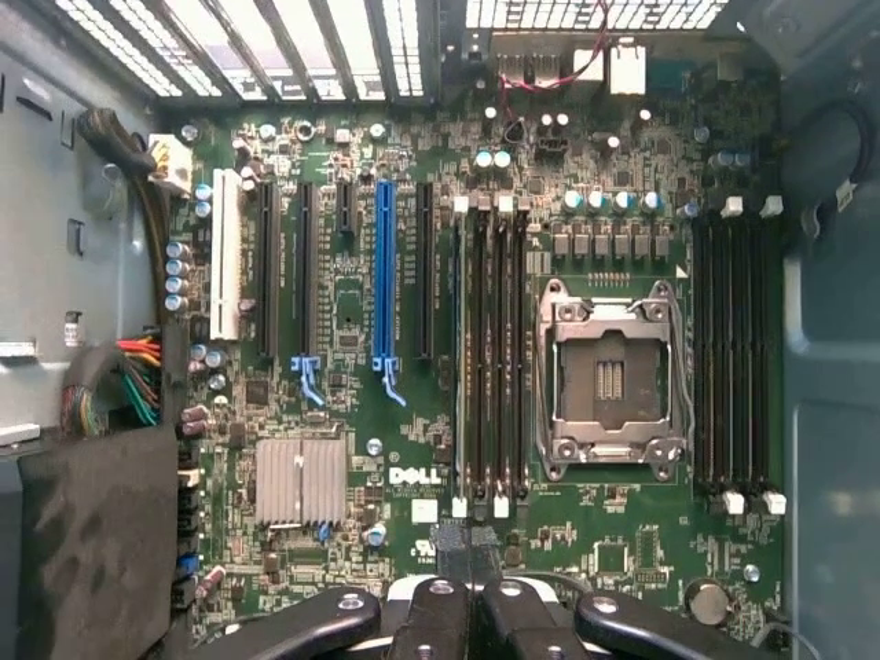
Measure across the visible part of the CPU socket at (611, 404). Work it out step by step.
True size ≈ 8.3 cm
Opposite edges: (611, 299), (611, 462)
Size in pixels = 462 − 299 = 163 px
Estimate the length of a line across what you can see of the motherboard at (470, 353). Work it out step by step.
True size ≈ 30.2 cm
Opposite edges: (190, 356), (777, 351)
Size in pixels = √((777 − 190)² + (356 − 351)²) = 587 px
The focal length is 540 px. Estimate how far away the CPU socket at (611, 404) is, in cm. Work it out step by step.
Distance = focal length × true size / size in pixels = 540 × 8.3 / 163 = 27.5 cm
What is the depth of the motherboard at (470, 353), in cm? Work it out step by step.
Distance = focal length × true size / size in pixels = 540 × 30.2 / 587 = 27.8 cm
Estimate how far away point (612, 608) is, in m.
0.086
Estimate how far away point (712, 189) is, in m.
0.282
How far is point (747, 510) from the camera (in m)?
0.274
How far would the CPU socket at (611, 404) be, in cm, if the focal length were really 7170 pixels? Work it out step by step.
Distance = focal length × true size / size in pixels = 7170 × 8.3 / 163 = 365.1 cm
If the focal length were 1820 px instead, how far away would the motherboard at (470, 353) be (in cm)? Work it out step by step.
Distance = focal length × true size / size in pixels = 1820 × 30.2 / 587 = 93.6 cm
